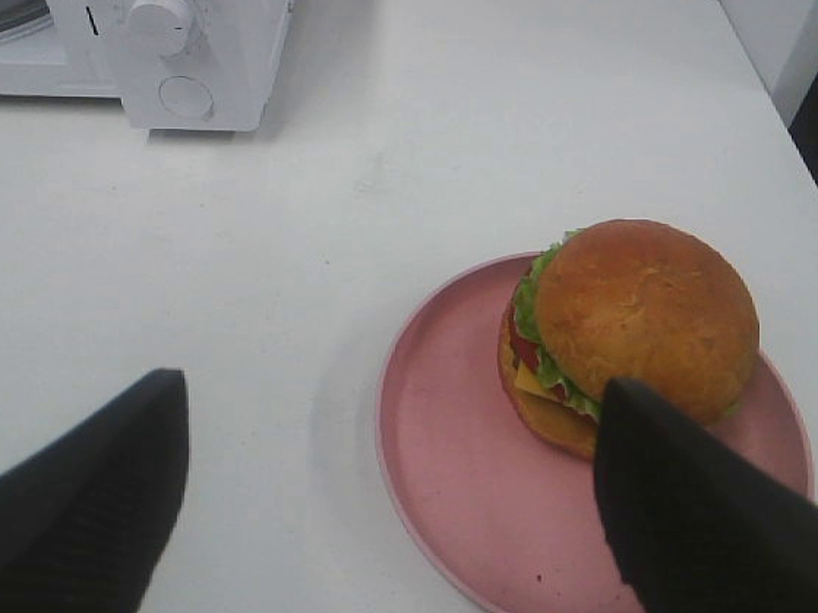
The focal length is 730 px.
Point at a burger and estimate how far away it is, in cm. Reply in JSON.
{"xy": [632, 337], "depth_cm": 31.0}
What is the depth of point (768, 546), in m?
0.075
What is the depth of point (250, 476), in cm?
36.9
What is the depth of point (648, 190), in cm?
50.7
